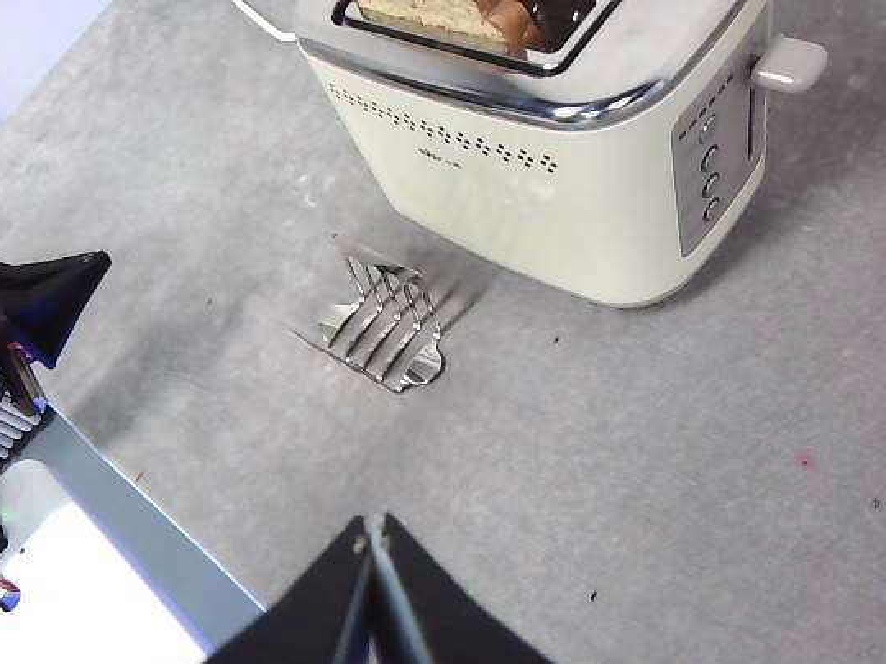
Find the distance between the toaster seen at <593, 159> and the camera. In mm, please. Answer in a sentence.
The camera sees the toaster seen at <593, 159> at a depth of 346 mm.

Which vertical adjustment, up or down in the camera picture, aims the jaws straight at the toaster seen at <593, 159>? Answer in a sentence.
To point straight at the toaster seen at <593, 159>, the robot's hand shifts in its camera picture up.

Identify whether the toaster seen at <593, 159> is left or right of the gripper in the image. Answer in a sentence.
To bring the tool in line with the toaster seen at <593, 159>, nudge it right.

